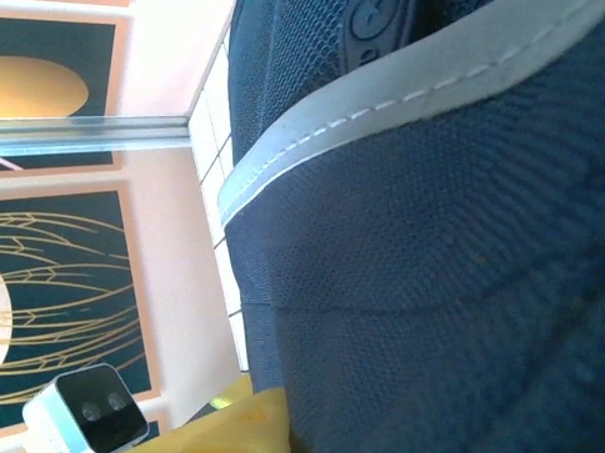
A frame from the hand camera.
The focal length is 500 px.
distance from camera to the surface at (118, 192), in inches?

29.8 inches

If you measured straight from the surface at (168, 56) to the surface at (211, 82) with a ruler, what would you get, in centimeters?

6.9 centimeters

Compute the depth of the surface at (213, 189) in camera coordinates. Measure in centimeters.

68.5 centimeters

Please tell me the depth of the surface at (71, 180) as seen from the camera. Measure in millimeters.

736 millimeters

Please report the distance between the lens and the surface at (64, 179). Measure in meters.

0.732 meters

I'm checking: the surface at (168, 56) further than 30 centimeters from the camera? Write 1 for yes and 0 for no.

1

